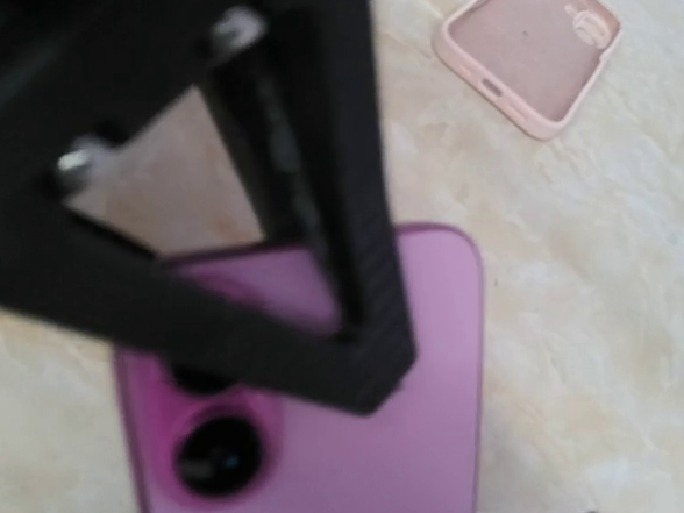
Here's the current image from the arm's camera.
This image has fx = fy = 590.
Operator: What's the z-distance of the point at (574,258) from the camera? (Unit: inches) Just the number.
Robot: 9.7
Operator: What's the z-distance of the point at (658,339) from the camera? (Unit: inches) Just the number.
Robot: 9.7
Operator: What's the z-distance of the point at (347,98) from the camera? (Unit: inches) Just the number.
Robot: 2.9
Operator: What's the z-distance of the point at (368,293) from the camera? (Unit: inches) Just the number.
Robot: 3.5
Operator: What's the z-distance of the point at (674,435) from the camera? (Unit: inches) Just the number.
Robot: 8.9
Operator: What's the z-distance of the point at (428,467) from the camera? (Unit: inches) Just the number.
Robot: 4.5
